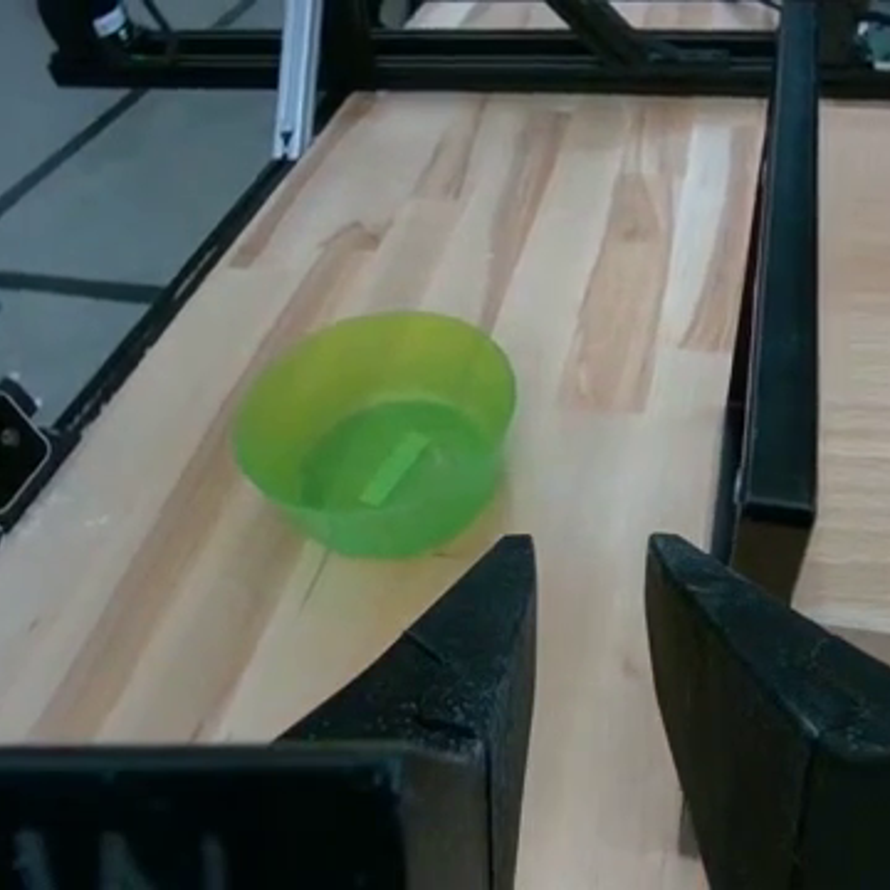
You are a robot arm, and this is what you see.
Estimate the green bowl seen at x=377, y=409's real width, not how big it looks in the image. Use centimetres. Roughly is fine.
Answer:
12 cm.
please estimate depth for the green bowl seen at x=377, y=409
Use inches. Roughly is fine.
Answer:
16 in.
